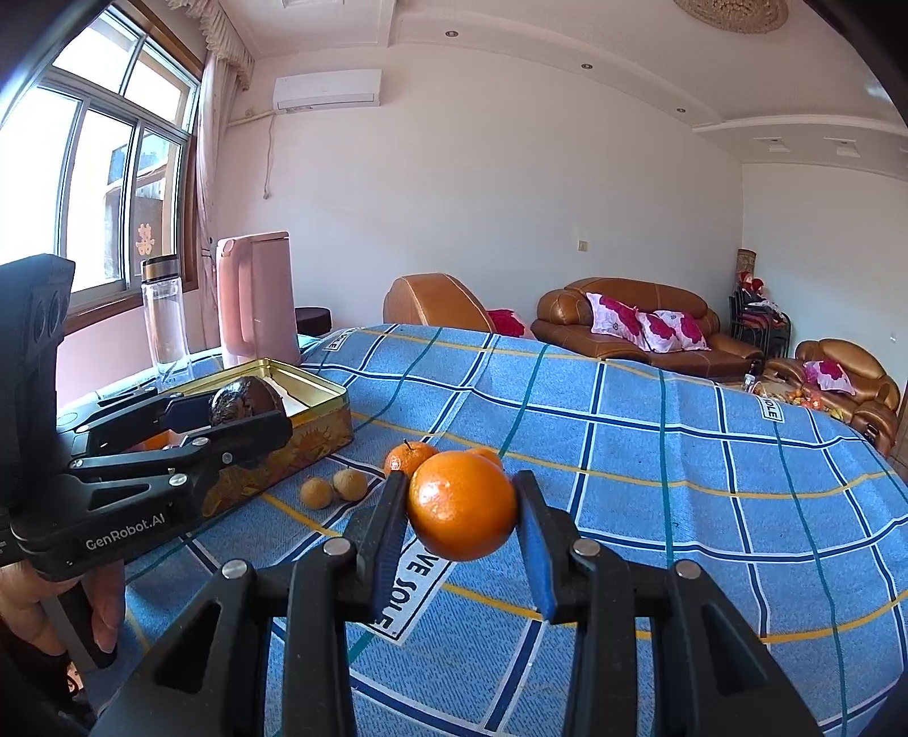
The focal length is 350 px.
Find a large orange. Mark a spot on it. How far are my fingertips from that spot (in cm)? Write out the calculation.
Where the fingertips would meet: at (460, 486), depth ≈ 12.9 cm
Large orange: at (461, 502), depth ≈ 9.5 cm
Forward = object depth − fingertip depth = 9.5 − 12.9 = -3.4 cm
Right of the fingertips ≈ 0.0 cm
Down from the fingertips ≈ -0.5 cm
Straight-line distance = √(forward² + right² + down²) = √((-3.4)² + 0.0² + (-0.5)²) = 3.4 cm
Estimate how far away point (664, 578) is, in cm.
6.3
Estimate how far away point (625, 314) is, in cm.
225.8
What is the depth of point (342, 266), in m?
2.33
